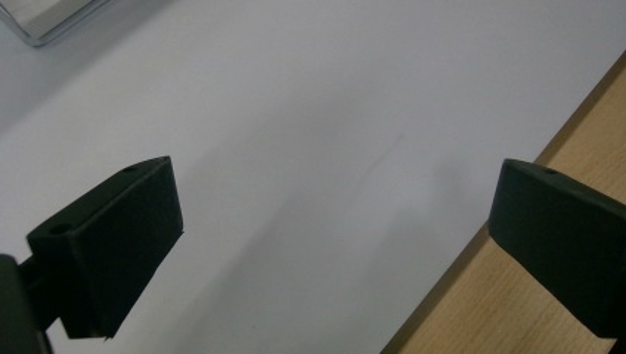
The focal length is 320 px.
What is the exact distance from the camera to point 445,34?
15.4 centimetres

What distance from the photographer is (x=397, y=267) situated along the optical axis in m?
0.114

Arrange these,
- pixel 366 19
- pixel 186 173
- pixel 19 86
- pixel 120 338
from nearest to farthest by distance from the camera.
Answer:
1. pixel 120 338
2. pixel 186 173
3. pixel 366 19
4. pixel 19 86

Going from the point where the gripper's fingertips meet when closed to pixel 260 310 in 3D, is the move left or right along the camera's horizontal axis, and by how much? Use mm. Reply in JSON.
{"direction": "left", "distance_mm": 29}

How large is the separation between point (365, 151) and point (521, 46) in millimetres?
89

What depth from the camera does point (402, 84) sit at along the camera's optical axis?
0.479 feet

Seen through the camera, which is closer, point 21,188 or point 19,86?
point 21,188

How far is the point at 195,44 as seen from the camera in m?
0.178

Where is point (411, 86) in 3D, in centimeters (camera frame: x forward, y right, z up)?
(14.5, 4.4, 4.1)

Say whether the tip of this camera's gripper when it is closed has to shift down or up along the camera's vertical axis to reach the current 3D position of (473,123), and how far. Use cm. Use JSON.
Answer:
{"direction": "up", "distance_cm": 2.5}

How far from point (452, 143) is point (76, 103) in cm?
19.2

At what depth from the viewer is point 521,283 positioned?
0.119 m

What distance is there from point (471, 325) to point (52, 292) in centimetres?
12.5

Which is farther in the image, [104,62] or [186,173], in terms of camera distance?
[104,62]

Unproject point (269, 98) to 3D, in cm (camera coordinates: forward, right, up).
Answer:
(15.4, -2.1, 3.8)

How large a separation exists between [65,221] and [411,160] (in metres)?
0.112

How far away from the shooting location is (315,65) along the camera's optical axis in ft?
0.520

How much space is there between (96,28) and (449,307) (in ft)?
0.805

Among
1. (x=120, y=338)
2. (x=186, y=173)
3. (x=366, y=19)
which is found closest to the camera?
(x=120, y=338)

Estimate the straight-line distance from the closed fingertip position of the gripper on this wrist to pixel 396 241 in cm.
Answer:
3.0

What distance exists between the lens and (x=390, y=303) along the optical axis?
0.109 m

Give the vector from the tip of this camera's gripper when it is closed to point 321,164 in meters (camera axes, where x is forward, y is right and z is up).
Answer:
(0.024, -0.006, 0.007)

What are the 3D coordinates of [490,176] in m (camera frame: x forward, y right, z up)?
(0.123, 0.068, 0.000)

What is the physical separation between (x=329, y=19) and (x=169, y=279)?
5.78 inches

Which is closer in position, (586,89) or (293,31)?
(586,89)

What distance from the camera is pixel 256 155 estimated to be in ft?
0.465

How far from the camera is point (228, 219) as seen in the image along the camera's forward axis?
131 millimetres
